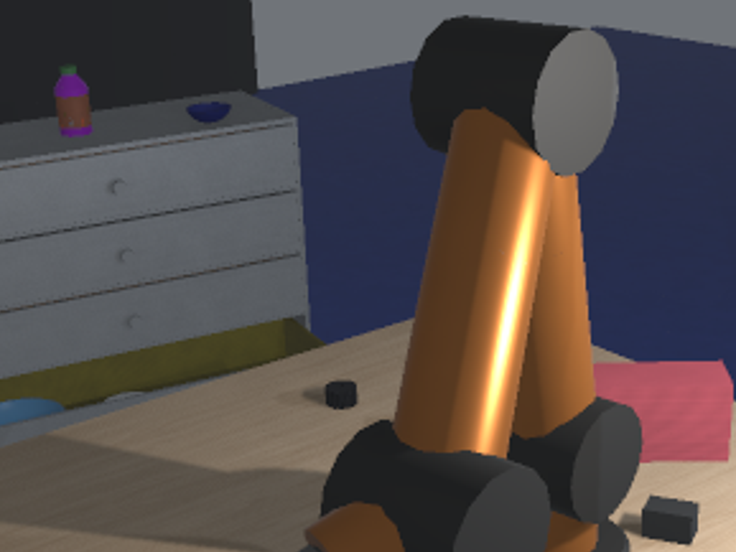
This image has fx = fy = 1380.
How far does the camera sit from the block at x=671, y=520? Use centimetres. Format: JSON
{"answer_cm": 112.6}

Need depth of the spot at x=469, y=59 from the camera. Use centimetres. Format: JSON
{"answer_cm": 89.8}

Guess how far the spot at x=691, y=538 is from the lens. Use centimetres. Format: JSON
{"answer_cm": 112.5}

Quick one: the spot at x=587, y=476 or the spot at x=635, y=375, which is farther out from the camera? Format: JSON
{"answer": "spot at x=635, y=375"}

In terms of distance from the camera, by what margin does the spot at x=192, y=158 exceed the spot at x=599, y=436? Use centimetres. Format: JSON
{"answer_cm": 163.4}

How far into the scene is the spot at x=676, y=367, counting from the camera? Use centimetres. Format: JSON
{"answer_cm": 128.4}

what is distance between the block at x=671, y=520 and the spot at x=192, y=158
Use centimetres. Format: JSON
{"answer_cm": 167.1}

